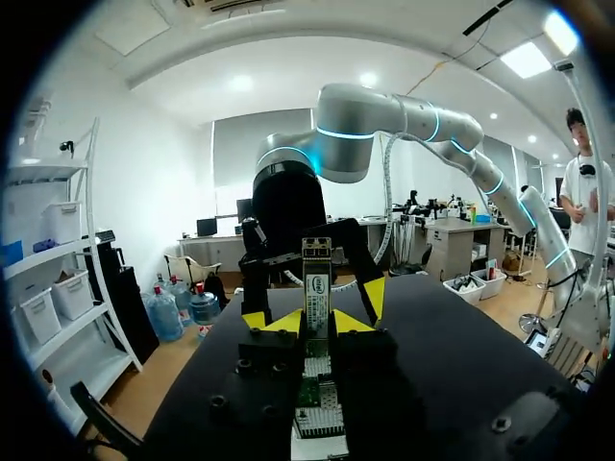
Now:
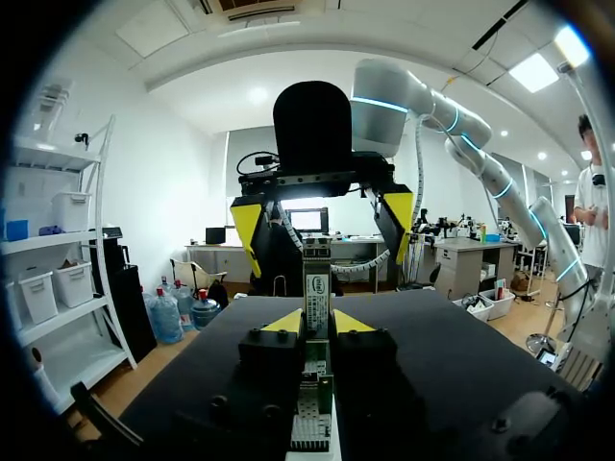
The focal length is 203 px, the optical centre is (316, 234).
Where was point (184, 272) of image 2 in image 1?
[178, 267]
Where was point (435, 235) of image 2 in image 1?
[426, 217]
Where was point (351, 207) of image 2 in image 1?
[342, 190]
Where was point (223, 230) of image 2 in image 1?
[214, 220]
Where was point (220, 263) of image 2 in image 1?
[213, 254]
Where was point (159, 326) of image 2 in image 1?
[159, 324]
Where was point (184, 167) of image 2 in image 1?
[171, 161]
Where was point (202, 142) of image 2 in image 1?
[187, 134]
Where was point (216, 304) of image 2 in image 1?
[214, 297]
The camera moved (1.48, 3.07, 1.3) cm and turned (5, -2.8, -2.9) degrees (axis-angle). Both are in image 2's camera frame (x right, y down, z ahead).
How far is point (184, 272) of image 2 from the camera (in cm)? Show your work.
Match in image 1: (178, 267)
Lens distortion: too large to triangulate
Depth by eye ≈ 174.7 cm
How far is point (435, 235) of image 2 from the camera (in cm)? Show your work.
Match in image 1: (426, 217)
Lens distortion: too large to triangulate
Depth by eye ≈ 193.0 cm
